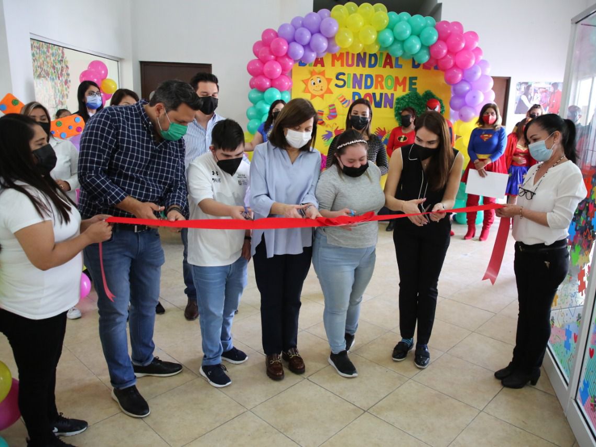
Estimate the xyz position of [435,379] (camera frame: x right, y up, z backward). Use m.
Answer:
(0.81, -0.92, -2.68)

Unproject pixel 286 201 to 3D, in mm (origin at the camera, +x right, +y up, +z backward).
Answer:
(-59, 118, -2422)

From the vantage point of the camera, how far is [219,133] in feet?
7.57

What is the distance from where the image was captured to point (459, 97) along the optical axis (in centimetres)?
631

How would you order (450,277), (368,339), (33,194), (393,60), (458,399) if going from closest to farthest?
(33,194)
(458,399)
(368,339)
(450,277)
(393,60)

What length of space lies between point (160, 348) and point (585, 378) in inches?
96.2

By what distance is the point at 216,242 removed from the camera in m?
2.38

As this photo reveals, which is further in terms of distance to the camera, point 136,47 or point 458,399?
point 136,47

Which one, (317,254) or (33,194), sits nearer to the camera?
(33,194)

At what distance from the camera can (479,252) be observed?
17.8ft

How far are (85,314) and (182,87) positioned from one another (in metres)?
2.18

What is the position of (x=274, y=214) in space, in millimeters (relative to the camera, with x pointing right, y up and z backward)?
(-123, 47, -2407)

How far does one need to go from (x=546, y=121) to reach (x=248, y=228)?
1.64 meters

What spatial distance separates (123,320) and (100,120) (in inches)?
37.8

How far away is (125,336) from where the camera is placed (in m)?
2.26

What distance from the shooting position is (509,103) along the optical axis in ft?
23.1

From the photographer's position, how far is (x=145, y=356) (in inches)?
103

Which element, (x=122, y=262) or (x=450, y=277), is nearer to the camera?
(x=122, y=262)

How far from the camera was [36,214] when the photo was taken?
1.61m

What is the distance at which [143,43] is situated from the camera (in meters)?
6.80

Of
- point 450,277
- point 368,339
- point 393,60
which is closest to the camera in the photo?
point 368,339

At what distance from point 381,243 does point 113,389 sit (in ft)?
13.0

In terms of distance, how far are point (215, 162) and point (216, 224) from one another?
356 mm
